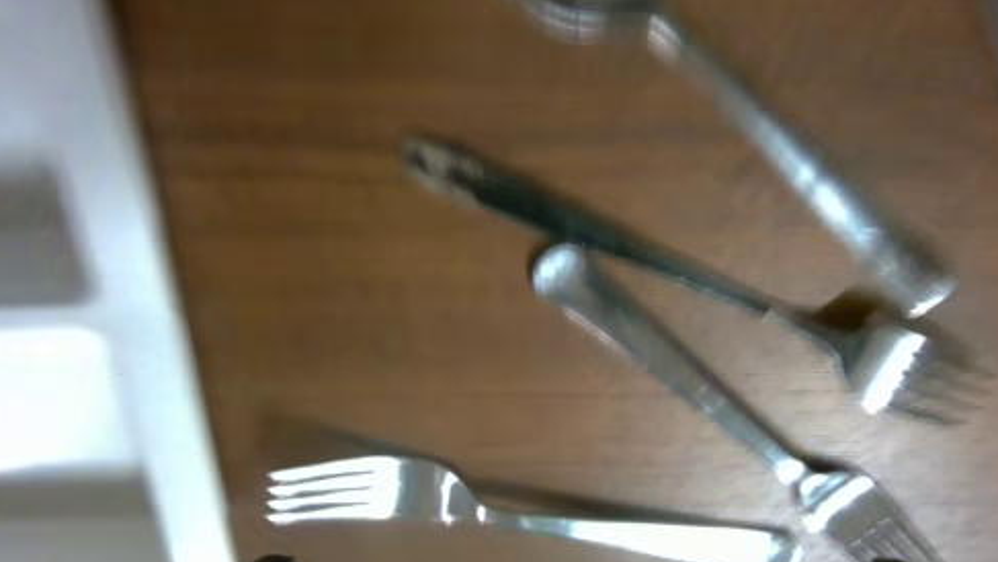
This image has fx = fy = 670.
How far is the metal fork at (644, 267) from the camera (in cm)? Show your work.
Real size ≈ 19.9 cm
Edge pixels: (418, 179), (972, 396)
Apparent size = √((972 - 418)² + (396 - 179)²) = 595 px
Distance from the camera = focal length · real size / apparent size = 670 · 19.9 / 595 = 22.4 cm
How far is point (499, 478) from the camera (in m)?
0.24
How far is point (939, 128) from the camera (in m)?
0.20
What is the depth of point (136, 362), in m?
0.17
